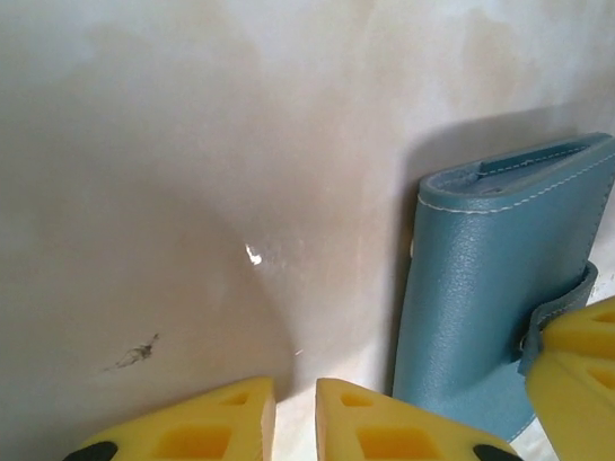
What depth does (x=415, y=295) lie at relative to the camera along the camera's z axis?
0.333 feet

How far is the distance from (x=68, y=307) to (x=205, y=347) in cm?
2.6

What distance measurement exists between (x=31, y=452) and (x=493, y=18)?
11.7 cm

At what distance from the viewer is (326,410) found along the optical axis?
0.246 feet

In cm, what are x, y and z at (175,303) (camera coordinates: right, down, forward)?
(-2.2, 1.2, 7.3)

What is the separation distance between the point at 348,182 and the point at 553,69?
7.0 cm

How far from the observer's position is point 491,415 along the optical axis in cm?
13.6

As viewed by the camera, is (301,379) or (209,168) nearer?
(209,168)

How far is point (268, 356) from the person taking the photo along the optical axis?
9.0cm

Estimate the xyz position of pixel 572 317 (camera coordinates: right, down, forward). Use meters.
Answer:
(0.070, 0.023, 0.119)

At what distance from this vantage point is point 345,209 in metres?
0.088

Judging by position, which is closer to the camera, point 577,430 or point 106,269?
point 106,269

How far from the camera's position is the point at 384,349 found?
0.377 ft

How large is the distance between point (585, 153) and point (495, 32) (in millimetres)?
38

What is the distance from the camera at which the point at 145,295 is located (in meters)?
0.069

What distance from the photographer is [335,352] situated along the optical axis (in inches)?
4.07

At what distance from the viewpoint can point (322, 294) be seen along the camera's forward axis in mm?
93

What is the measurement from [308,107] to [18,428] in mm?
67

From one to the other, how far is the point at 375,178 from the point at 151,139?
0.150 feet

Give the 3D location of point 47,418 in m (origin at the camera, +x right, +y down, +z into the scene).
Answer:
(-0.040, 0.029, 0.066)

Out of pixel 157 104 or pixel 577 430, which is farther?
pixel 577 430
